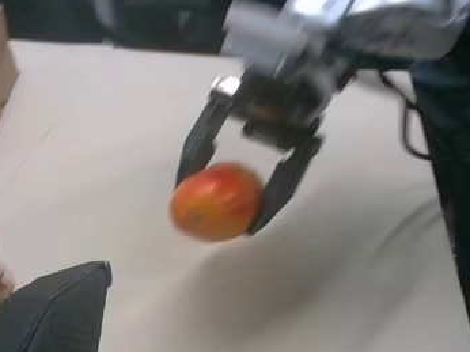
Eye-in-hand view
Checking: how far is the red fruit @ (215, 203) from my camera right now?
Answer: 348 mm
Planning a pinch grasp: is the red fruit @ (215, 203) narrower than the 30 mm finger gap? Reply YES or NO.
Answer: NO
